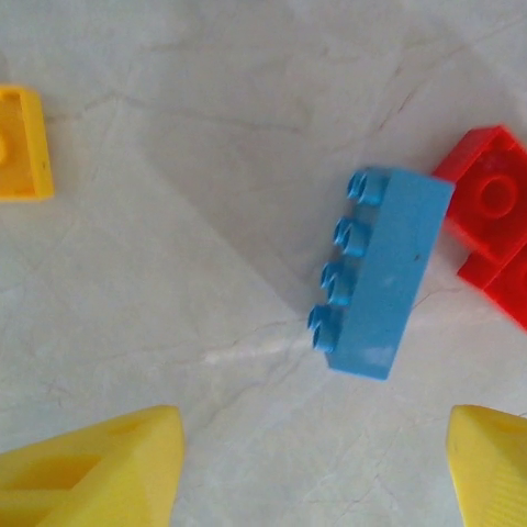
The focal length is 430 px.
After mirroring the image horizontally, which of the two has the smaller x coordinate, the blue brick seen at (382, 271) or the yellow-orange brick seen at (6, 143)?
the blue brick
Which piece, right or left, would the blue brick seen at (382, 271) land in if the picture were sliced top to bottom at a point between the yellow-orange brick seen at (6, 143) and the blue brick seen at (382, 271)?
right
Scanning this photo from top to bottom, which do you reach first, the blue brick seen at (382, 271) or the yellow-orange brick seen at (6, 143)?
the yellow-orange brick
